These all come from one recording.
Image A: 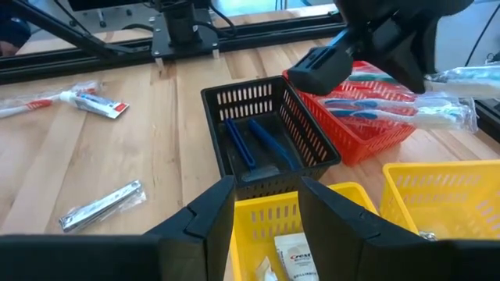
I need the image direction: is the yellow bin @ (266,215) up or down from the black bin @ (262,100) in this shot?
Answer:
down
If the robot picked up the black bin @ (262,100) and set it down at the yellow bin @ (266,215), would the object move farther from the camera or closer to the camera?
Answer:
closer
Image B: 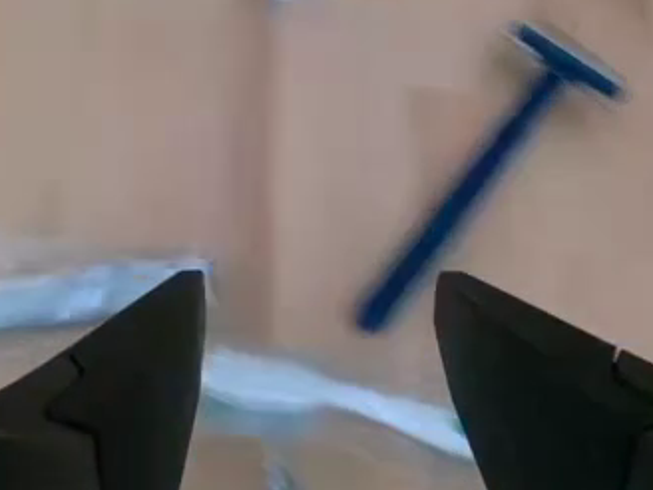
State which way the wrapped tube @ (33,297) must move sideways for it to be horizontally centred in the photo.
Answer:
right
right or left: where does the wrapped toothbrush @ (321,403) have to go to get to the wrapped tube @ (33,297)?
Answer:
left
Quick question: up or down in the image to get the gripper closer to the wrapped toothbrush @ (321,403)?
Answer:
down
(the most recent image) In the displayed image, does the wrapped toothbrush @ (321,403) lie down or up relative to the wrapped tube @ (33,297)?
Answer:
down
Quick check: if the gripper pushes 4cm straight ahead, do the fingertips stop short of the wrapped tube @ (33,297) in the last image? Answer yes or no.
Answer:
Yes
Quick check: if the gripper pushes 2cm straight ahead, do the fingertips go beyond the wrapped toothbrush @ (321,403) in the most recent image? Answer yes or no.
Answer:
No
